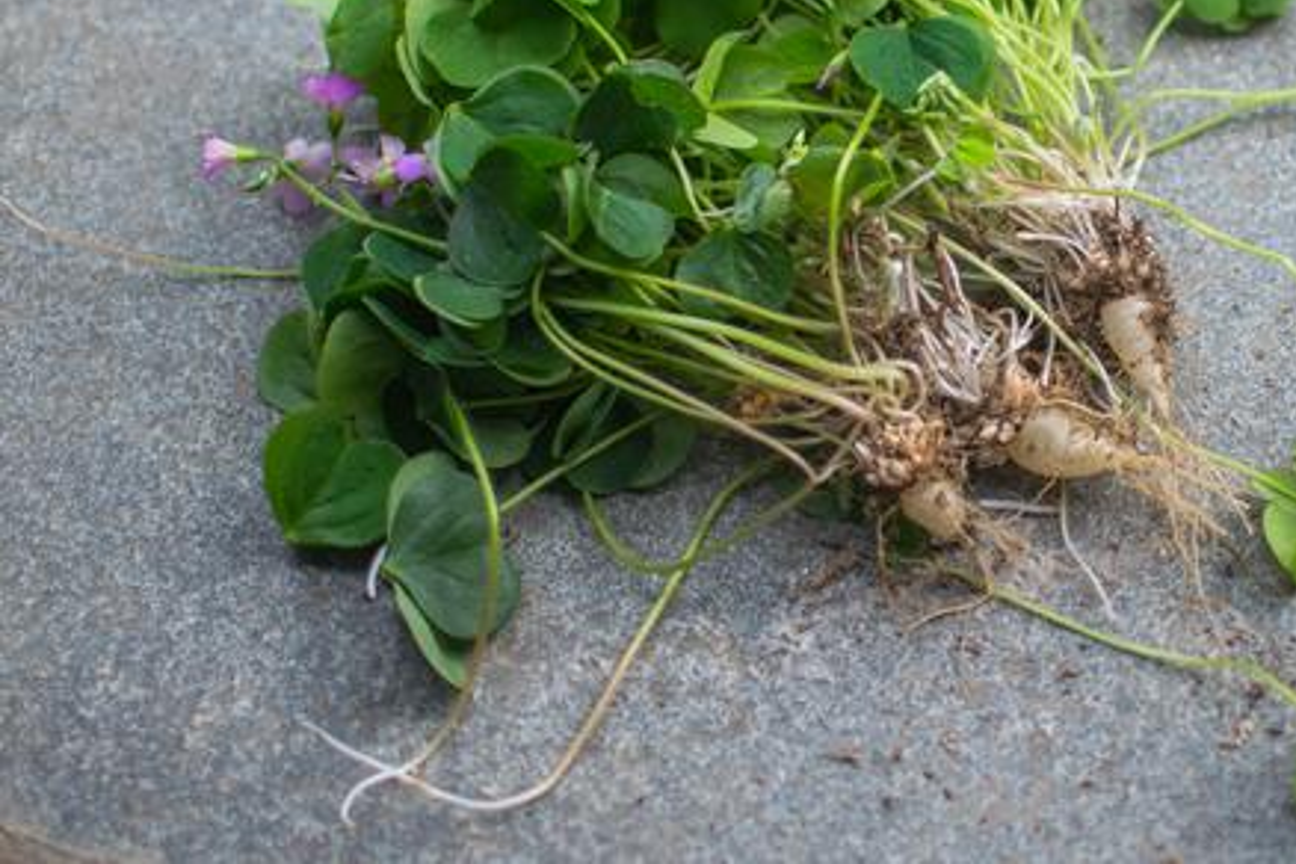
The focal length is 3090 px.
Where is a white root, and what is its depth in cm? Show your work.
Position in the image: (1140, 347)
Edge pixels: (1116, 300), (1170, 415)
Apparent size = sqrt((1170 - 1116)**2 + (415 - 300)**2) = 127 px
Physical size ~ 2.2 cm
Distance = focal length * physical size / apparent size = 3090 * 2.2 / 127 = 53.5 cm
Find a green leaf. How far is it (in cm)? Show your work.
Position in the image: (445, 551)
Edge pixels: (412, 460), (474, 634)
Apparent size = sqrt((474 - 412)**2 + (634 - 460)**2) = 185 px
Physical size ~ 3.1 cm
Distance = focal length * physical size / apparent size = 3090 * 3.1 / 185 = 51.8 cm
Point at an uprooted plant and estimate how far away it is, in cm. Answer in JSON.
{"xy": [832, 190], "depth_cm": 53.3}
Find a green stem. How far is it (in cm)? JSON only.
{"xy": [1140, 646], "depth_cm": 51.9}
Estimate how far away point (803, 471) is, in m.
0.54
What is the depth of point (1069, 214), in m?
0.55
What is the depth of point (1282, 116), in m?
0.61
